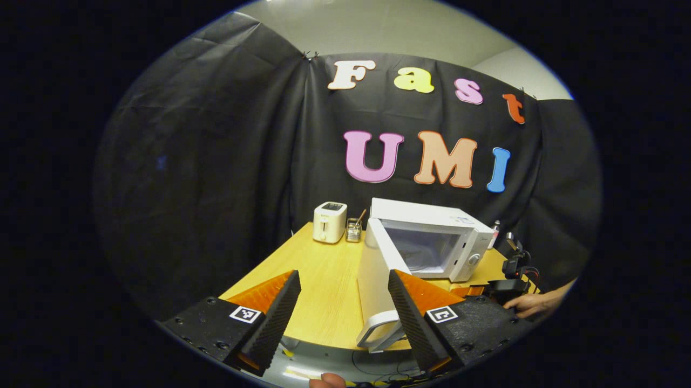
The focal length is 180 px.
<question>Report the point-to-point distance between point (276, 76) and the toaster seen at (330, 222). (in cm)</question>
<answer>86.4cm</answer>
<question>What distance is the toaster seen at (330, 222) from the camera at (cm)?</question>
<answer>65.9cm</answer>
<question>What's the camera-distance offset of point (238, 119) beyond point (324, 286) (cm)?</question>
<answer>10.4cm</answer>
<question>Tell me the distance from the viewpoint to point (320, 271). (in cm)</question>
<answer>49.3cm</answer>
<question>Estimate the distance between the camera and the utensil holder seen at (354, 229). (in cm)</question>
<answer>72.0cm</answer>
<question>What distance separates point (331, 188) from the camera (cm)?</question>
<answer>92.4cm</answer>
